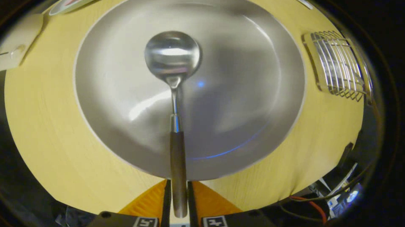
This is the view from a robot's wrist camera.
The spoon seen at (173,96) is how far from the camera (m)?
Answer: 0.114 m.
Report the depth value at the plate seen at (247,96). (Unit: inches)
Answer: 5.1 in.
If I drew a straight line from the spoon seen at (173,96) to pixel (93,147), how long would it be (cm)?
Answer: 12.7 cm.
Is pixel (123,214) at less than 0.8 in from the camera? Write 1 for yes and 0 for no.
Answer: 0
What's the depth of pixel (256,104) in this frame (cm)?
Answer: 13.1 cm.
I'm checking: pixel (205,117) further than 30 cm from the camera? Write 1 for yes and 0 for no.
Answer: 0
